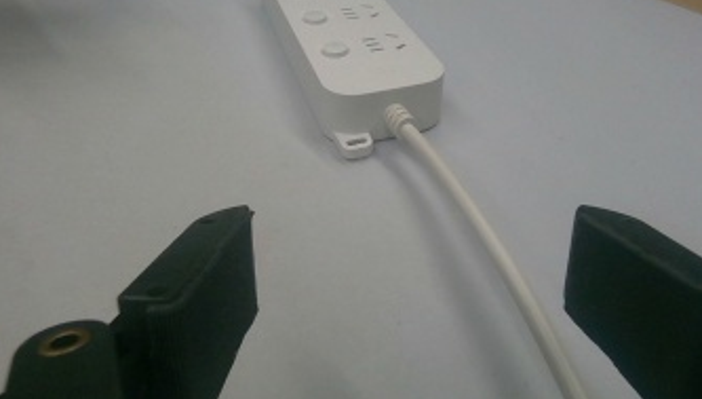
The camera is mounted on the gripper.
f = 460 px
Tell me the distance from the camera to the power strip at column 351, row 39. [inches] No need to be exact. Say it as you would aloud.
ten inches

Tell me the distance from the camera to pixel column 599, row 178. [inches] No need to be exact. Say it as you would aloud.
nine inches

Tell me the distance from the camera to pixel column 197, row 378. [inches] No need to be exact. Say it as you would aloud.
three inches

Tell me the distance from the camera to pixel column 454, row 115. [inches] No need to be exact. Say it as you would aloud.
ten inches

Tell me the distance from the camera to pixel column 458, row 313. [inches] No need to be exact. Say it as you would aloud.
seven inches

